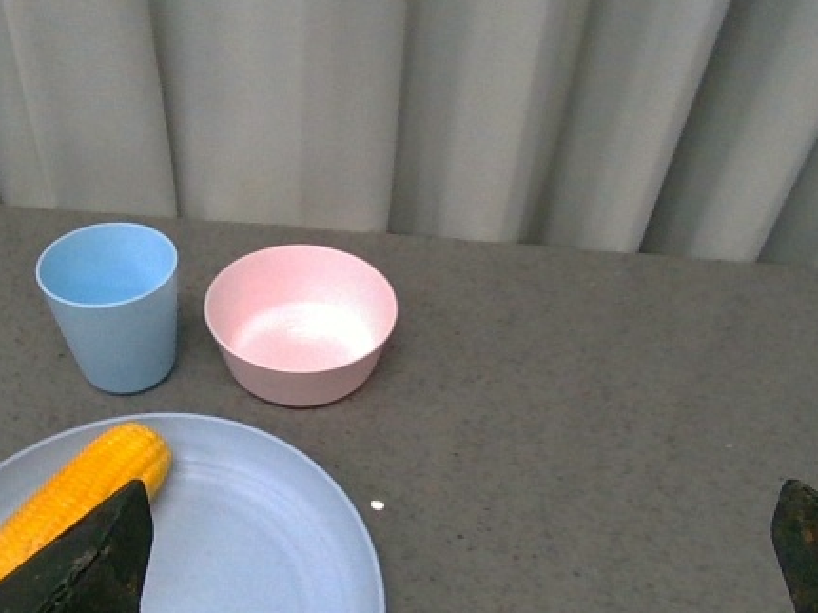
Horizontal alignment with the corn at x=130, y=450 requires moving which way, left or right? Left
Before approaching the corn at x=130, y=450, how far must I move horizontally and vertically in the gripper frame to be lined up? 0.138 m left, then 0.172 m down
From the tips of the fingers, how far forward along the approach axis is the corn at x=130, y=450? 0.222 m
